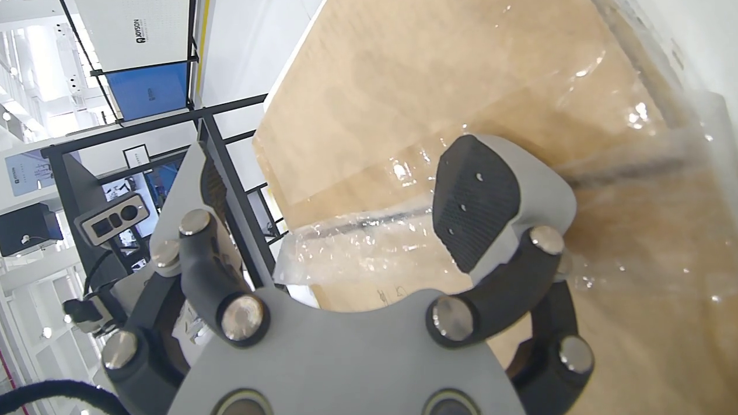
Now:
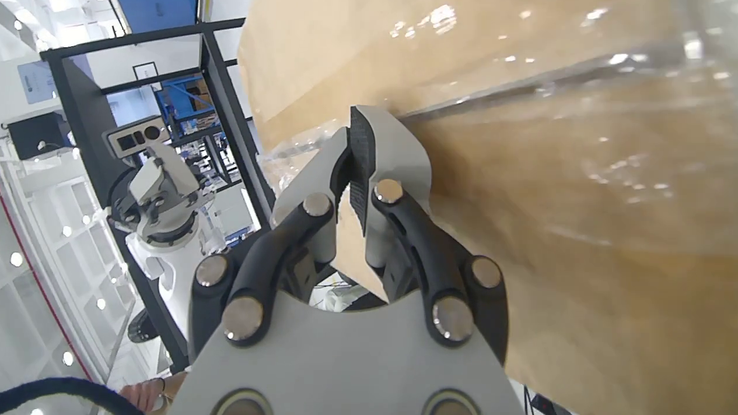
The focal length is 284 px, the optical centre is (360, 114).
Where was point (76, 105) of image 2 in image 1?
[74, 205]
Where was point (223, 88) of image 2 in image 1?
[223, 167]
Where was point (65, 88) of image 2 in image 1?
[64, 187]
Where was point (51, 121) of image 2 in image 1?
[36, 213]
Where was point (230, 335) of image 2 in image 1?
on the gripper
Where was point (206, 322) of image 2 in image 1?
on the gripper
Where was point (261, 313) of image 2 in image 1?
on the gripper
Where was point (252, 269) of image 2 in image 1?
on the gripper
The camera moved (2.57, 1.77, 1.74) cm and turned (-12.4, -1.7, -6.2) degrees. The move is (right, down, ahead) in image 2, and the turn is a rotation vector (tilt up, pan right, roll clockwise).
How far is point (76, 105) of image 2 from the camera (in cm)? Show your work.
In image 1: (74, 205)
Lens distortion: too large to triangulate
Estimated depth: about 60.3 cm
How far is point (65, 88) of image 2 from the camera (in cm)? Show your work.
In image 1: (64, 187)
Lens distortion: too large to triangulate
Estimated depth: about 59.4 cm
